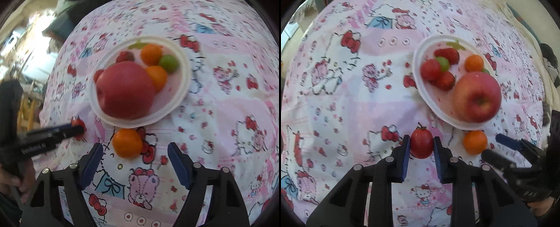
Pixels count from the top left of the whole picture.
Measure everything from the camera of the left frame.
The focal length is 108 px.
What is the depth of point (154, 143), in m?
0.151
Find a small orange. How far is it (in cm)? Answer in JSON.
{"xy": [126, 143], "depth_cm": 13.6}
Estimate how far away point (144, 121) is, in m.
0.145
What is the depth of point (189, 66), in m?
0.137
